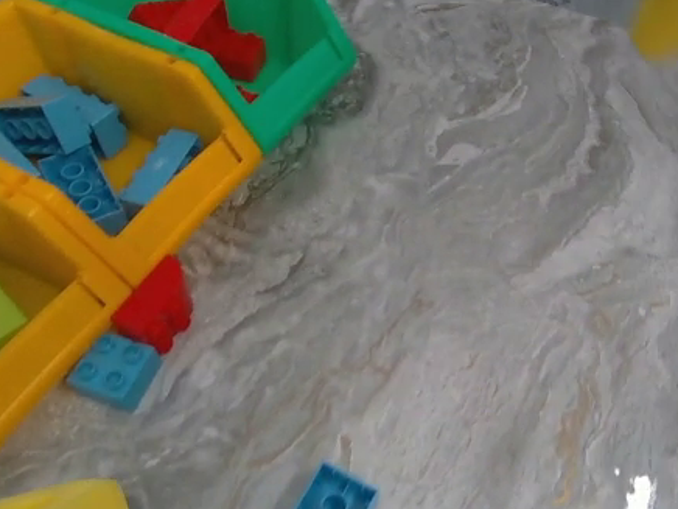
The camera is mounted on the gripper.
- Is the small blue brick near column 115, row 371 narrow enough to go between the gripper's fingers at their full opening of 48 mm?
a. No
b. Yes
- b. Yes
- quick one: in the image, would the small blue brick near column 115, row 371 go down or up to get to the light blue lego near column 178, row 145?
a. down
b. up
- b. up
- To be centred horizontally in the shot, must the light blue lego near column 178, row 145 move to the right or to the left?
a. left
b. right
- b. right
